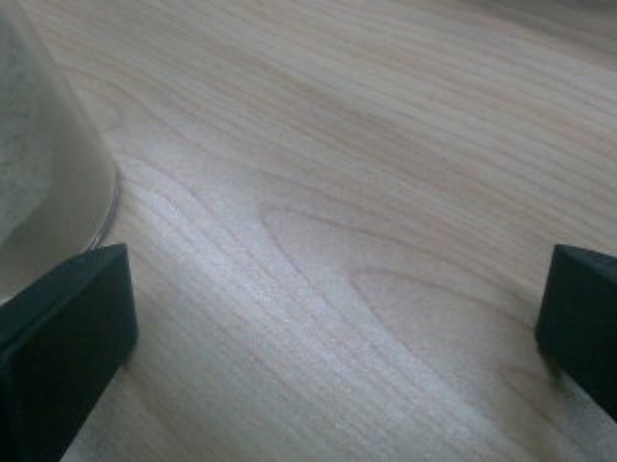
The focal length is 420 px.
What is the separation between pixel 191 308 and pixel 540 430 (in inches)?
3.44

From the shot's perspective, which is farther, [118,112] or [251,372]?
[118,112]

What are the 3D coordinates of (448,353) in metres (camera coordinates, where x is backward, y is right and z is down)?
(-0.102, 0.034, 0.030)

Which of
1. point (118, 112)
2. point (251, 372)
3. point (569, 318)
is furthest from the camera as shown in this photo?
point (118, 112)

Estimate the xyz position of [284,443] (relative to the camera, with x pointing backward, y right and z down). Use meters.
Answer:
(-0.094, -0.005, 0.048)

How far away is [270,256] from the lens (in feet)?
0.373

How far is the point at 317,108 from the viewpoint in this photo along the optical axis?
13.7 cm

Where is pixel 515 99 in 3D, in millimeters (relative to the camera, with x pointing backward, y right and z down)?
(-140, 69, -44)

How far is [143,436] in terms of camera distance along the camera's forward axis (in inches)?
3.71

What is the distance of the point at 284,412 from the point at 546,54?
0.482 ft

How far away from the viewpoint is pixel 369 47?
0.151 m

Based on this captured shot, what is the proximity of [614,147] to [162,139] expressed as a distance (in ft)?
0.461

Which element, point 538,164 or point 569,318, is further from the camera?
point 538,164

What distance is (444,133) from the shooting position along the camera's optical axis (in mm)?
134

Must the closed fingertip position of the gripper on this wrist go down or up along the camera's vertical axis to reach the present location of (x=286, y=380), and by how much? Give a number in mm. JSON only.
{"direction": "down", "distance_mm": 29}

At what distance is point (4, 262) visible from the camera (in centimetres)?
9.3

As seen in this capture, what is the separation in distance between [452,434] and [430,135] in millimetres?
86

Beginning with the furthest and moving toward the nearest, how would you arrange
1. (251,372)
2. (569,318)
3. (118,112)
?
(118,112), (251,372), (569,318)

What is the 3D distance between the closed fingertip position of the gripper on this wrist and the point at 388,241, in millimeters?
16

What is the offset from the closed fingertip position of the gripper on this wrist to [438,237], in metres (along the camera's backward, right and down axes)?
(-0.004, 0.030, -0.005)

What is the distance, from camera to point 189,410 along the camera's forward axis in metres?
0.097

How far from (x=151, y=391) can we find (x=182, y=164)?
0.214 ft

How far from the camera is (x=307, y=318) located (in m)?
0.107

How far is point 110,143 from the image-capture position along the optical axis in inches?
5.24

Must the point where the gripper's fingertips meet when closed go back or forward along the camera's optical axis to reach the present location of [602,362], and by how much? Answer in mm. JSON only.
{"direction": "back", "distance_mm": 45}

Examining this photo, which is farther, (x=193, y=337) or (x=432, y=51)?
(x=432, y=51)

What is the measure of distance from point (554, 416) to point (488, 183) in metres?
0.063
